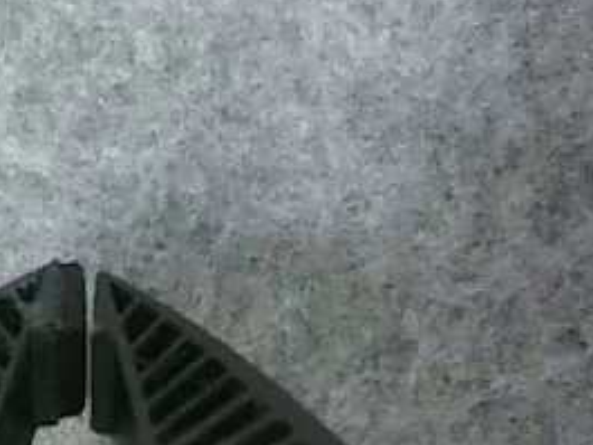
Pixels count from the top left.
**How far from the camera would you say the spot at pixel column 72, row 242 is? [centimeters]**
13.7 centimeters

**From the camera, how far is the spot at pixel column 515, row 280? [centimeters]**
14.5 centimeters

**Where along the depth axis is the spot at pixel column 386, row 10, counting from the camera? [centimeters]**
14.3 centimeters

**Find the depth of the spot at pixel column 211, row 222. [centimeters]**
14.0 centimeters

